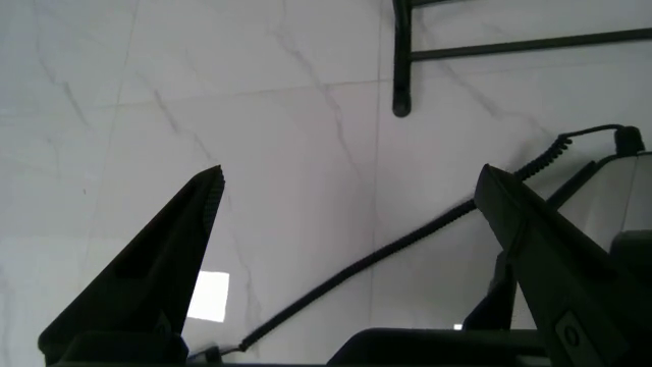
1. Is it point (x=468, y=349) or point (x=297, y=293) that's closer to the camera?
point (x=468, y=349)
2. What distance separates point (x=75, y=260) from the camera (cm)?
88.7
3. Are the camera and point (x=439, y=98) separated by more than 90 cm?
no
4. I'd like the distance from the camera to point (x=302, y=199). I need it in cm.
75.1
